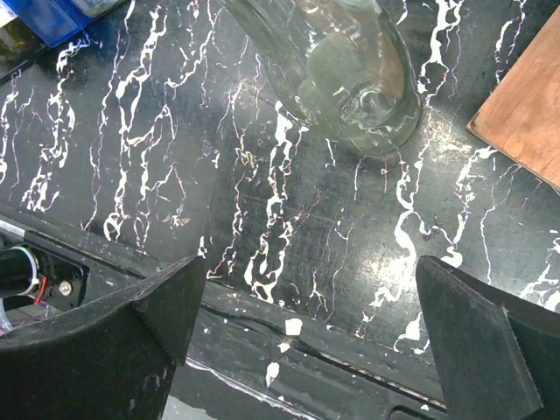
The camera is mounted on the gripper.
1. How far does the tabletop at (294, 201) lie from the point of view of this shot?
It's roughly 38.9 centimetres from the lens.
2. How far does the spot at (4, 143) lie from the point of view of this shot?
It's roughly 56.7 centimetres from the lens.
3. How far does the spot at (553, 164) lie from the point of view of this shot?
It's roughly 28.2 centimetres from the lens.
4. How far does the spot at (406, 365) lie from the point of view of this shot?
It's roughly 35.1 centimetres from the lens.
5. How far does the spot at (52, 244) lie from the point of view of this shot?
It's roughly 53.9 centimetres from the lens.
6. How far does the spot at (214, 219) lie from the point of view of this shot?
It's roughly 42.9 centimetres from the lens.
